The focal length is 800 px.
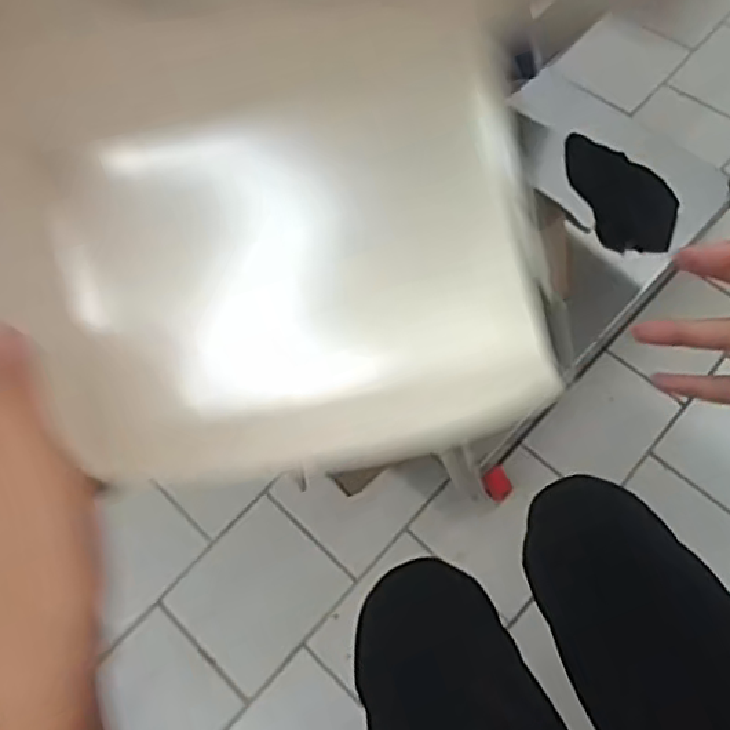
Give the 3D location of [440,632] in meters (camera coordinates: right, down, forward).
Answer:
(0.061, 0.199, 0.614)

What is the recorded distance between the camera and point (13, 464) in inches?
10.10

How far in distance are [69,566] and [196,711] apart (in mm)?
952

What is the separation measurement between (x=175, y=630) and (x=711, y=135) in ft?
3.733

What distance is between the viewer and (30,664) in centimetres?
25.1

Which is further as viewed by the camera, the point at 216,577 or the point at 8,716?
the point at 216,577

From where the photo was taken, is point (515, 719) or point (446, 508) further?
point (446, 508)

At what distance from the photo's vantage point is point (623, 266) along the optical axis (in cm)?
107.2

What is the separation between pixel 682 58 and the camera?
1423mm

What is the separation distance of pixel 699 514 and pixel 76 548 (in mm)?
979

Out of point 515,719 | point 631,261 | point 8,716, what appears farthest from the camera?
point 631,261

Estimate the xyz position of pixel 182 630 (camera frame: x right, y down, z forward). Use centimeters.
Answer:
(-22.8, 34.6, 115.1)

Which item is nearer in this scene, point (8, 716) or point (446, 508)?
point (8, 716)

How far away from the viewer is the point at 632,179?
3.576 feet

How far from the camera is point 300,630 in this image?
114.1 cm

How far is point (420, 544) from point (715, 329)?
84.2 centimetres

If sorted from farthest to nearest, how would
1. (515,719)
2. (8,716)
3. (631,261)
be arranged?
(631,261) > (515,719) > (8,716)

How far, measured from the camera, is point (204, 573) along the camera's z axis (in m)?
1.152

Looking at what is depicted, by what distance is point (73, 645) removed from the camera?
261mm

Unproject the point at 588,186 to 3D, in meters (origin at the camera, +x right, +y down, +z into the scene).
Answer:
(0.332, -0.264, 1.126)

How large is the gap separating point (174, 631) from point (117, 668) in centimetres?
7.5

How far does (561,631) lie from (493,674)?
65 mm

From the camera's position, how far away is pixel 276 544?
1149 millimetres
